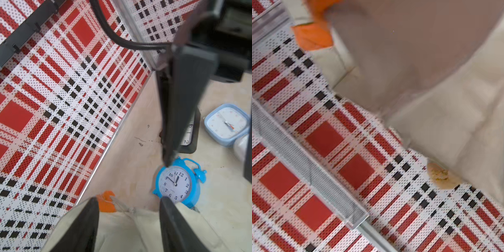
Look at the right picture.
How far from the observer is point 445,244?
30.54 inches

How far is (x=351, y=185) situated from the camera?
0.798m

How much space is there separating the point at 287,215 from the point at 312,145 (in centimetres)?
18.0

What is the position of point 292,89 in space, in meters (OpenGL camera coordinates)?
(-0.207, 0.087, -0.833)

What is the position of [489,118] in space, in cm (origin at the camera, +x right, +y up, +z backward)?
(8.3, 0.6, -19.0)

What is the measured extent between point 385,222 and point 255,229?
317 millimetres

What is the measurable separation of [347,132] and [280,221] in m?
0.273

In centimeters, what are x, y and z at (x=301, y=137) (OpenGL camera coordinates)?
(-18.7, -3.1, -81.6)

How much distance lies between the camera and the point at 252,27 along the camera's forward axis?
2.717 ft

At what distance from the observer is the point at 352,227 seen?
75.7cm

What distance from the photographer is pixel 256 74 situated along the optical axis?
83.7cm

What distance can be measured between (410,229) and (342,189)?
0.217 m

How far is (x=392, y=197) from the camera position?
31.27 inches

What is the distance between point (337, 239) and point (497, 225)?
18.63 inches

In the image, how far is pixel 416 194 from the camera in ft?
2.604

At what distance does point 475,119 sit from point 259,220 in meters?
0.748

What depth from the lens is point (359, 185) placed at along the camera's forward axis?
799 mm

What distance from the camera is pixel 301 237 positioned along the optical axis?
79.3cm
